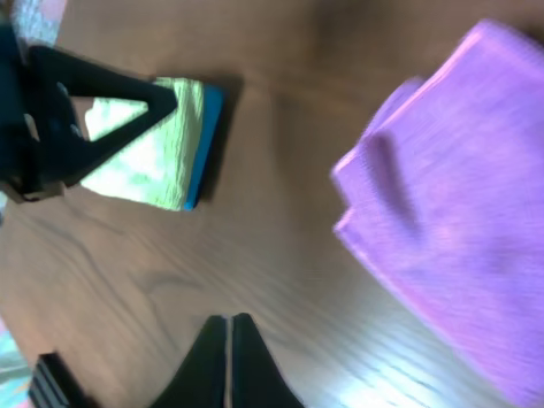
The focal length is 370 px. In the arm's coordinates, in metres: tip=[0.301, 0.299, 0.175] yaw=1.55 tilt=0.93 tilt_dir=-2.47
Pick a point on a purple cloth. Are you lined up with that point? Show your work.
Purple cloth: pixel (466, 176)
Going straight down, the gripper lands at: (420, 316)
Error right in the picture ≈ 0.038 m
Error up in the picture ≈ 0.074 m
Picture right, in the arm's axes = (cos(yaw), sin(yaw)) = (cos(1.55), sin(1.55)) = (0.021, 1.000)
Picture up, in the arm's axes = (-sin(yaw), cos(yaw)) = (-1.000, 0.021)
Move = error right · picture right + error up · picture up = 0.038 · (0.021, 1.000) + 0.074 · (-1.000, 0.021) = (-0.073, 0.040) m
Goal = tip + move = (0.301, 0.299) + (-0.073, 0.040) = (0.228, 0.339) m
Distance to move = √((-0.073)² + 0.040²) = 0.083 m
Lined up (within 0.02 m)? 0.083 ≥ 0.02, so no
